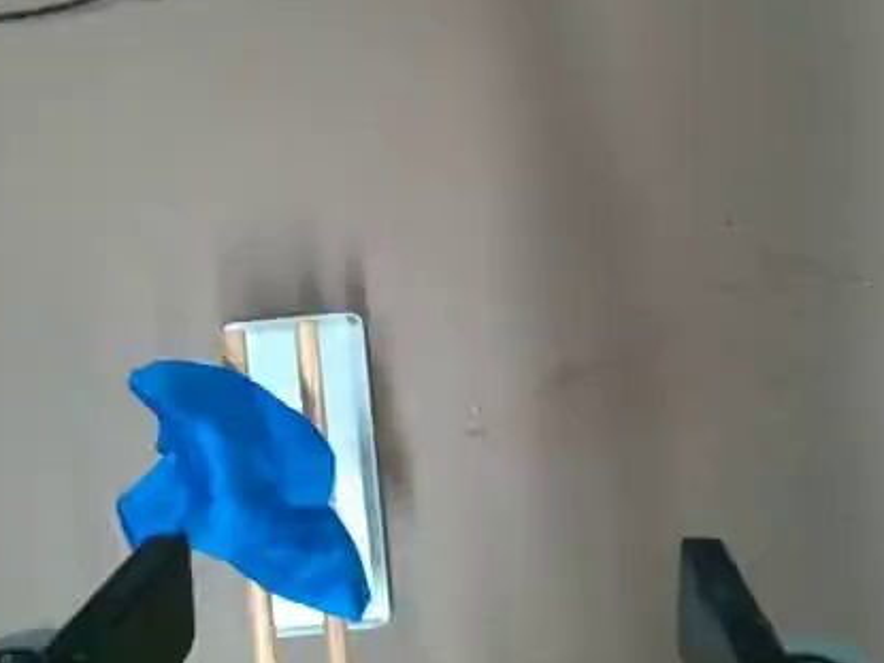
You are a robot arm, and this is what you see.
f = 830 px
Horizontally speaking, is the small bright blue soft rag at x=241, y=482 right of the tool tip?
(1) No
(2) Yes
1
What's the along-axis gap between the gripper tips and the small bright blue soft rag at x=241, y=482?
(1) 9.0 cm
(2) 28.8 cm
(3) 51.6 cm
(4) 16.1 cm
2
